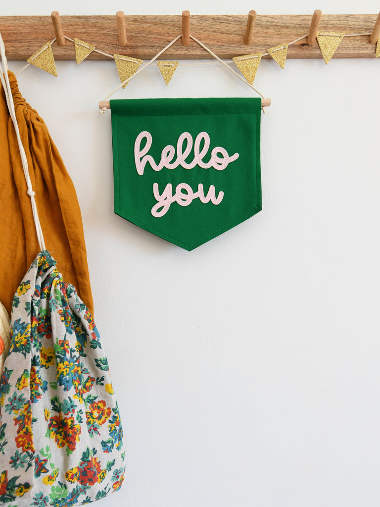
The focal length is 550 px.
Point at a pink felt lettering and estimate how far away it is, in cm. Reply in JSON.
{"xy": [181, 153], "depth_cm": 81.0}
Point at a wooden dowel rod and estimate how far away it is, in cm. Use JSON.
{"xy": [108, 106], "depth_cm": 80.1}
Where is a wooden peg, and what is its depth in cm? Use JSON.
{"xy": [314, 27], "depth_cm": 79.6}
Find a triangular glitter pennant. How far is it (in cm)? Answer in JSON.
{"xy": [44, 59], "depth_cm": 79.6}
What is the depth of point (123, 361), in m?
0.836
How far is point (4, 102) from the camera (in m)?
0.780
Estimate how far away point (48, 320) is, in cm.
75.3
